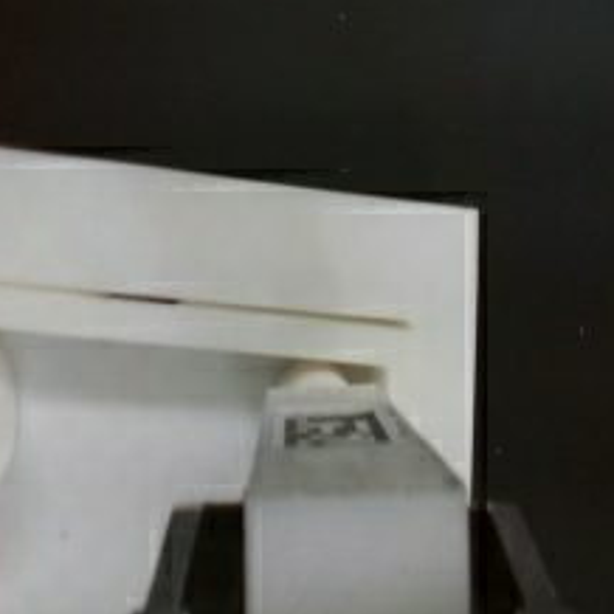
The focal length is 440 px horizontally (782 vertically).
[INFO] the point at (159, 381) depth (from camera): 15.4cm
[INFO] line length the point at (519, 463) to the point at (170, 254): 13.5cm
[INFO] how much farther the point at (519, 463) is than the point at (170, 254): 4.2cm
